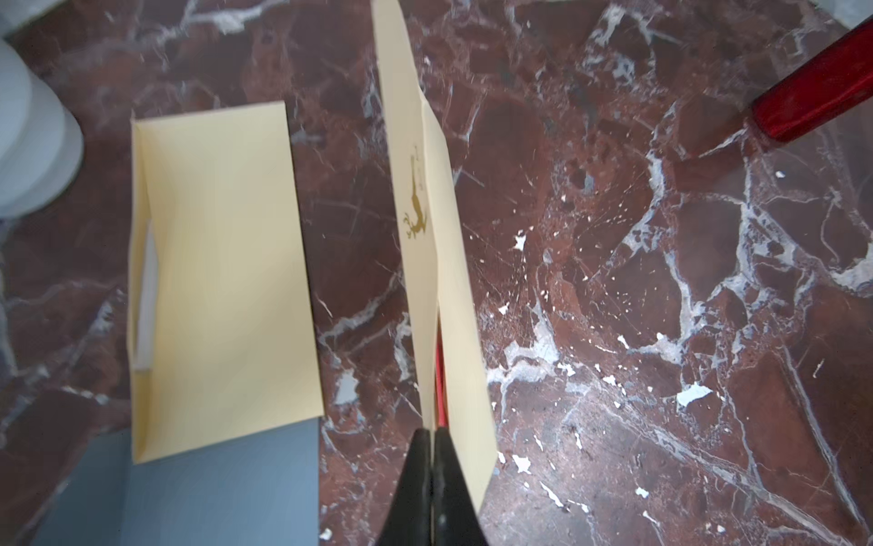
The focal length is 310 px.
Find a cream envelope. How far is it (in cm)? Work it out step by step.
Pixel: (219, 313)
Opposite edges: (187, 114), (229, 439)
Apparent span = √((229 − 187)² + (439 − 114)²) = 328 px
True span ≈ 22.0 cm
Distance from the camera = focal length × true span ÷ apparent span = 310 × 22.0 ÷ 328 = 20.8 cm
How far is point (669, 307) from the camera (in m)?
0.232
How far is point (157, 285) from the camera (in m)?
0.204
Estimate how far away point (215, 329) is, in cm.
20.1
